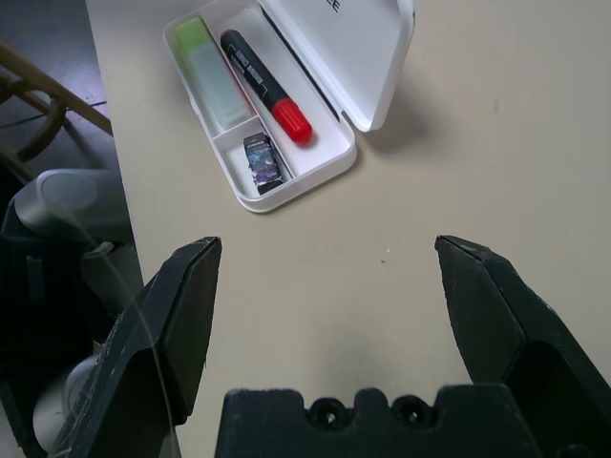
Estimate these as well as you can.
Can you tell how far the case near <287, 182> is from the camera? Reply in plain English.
Along the camera's viewing axis, the case near <287, 182> is 23.4 cm out.
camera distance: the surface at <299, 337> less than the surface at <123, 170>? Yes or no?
Yes.
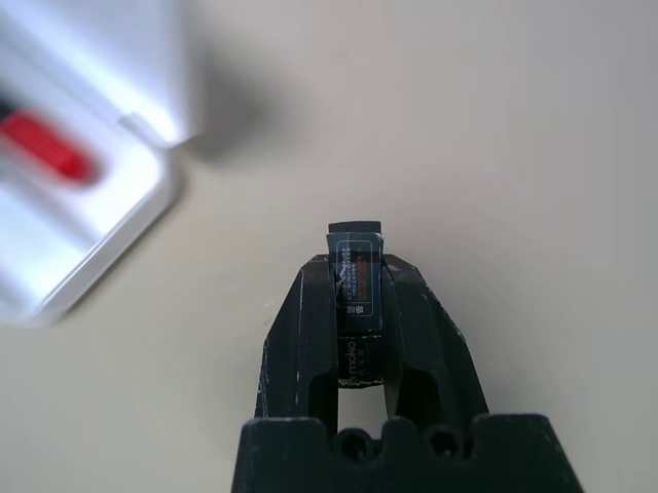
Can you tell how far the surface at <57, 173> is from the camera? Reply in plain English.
Along the camera's viewing axis, the surface at <57, 173> is 16.0 cm out.
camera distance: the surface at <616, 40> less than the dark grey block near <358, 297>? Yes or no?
No.
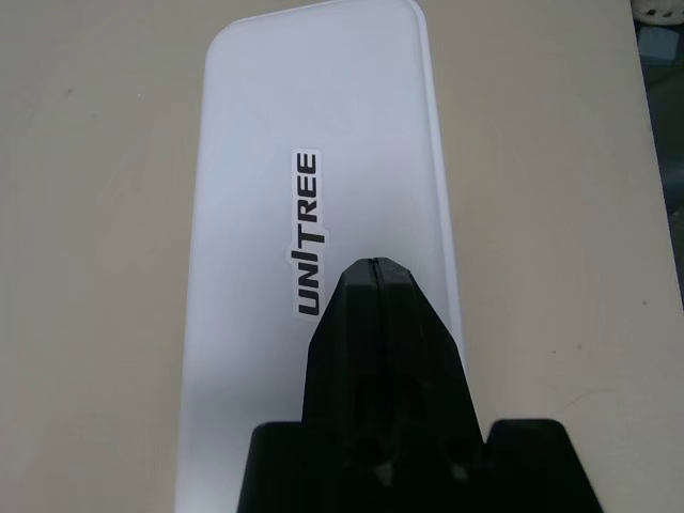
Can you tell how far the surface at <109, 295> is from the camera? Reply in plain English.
Along the camera's viewing axis, the surface at <109, 295> is 16.8 cm out.
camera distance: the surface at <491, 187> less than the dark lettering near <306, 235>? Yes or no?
No.
